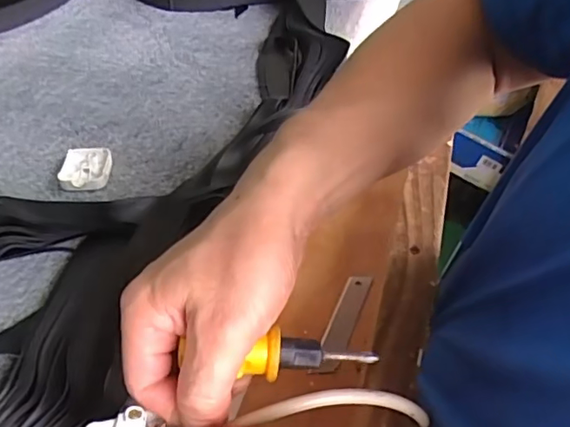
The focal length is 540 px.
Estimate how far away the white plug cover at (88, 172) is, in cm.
45.3
